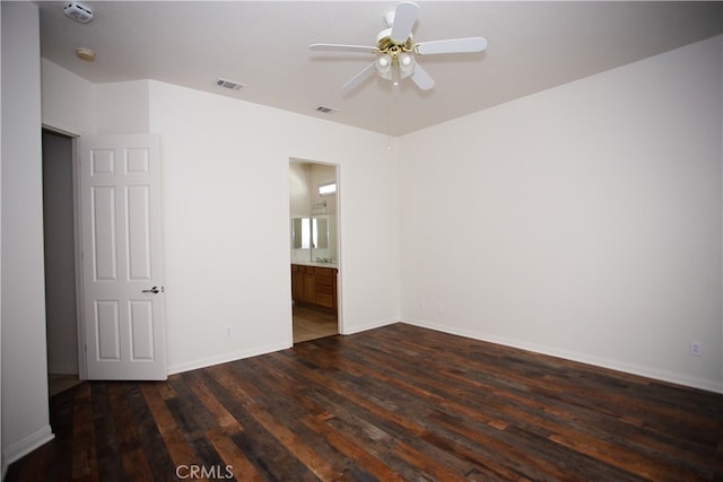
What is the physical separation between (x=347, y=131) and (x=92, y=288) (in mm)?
3565

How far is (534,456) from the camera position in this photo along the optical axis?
7.16 feet

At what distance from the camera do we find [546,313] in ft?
13.2

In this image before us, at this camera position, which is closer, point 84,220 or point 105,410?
point 105,410

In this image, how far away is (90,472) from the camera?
6.86ft

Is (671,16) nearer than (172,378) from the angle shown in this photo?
Yes

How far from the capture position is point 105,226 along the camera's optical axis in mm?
3365

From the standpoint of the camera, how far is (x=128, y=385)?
332 cm

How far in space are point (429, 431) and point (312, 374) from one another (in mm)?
1461

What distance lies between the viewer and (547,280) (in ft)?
13.2

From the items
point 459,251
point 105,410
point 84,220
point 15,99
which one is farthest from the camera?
point 459,251

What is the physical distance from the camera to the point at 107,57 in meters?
3.02

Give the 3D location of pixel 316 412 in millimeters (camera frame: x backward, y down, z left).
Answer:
(-2777, 1356, 352)

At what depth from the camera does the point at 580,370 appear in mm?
3527

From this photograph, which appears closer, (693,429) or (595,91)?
(693,429)

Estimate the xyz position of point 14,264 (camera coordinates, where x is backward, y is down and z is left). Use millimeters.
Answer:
(-2279, 154, 2251)

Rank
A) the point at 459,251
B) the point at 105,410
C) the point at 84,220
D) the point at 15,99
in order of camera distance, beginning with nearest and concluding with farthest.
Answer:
the point at 15,99, the point at 105,410, the point at 84,220, the point at 459,251

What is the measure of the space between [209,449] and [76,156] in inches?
119

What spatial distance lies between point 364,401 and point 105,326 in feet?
8.48

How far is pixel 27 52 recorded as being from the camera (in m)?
2.37

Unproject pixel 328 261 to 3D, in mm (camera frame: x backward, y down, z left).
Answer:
(-7133, 412, 676)

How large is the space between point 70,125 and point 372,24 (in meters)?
2.92

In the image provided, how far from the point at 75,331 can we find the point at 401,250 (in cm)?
423
